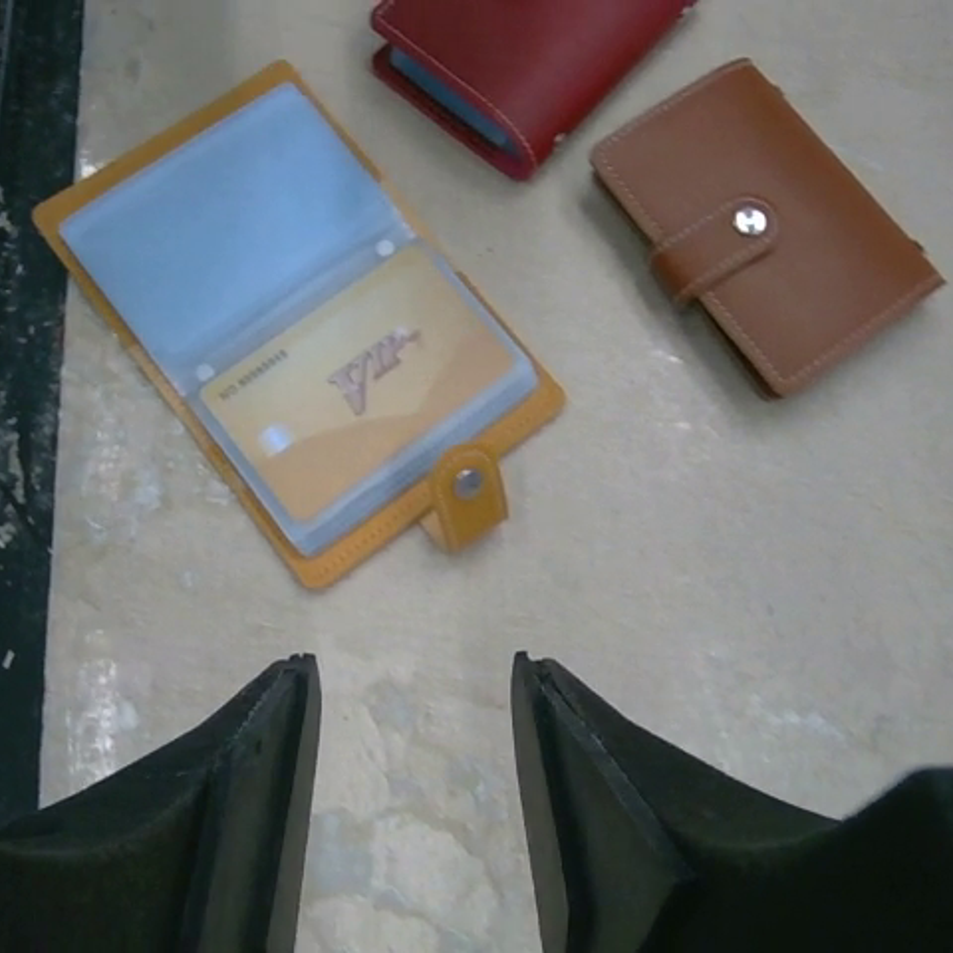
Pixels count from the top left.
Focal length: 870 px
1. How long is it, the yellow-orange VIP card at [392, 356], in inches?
3.4
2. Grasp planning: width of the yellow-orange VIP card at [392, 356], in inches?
2.1
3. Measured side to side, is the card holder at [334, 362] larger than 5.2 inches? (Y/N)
N.
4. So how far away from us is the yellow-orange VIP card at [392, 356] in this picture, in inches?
10.7
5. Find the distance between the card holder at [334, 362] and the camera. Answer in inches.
10.7
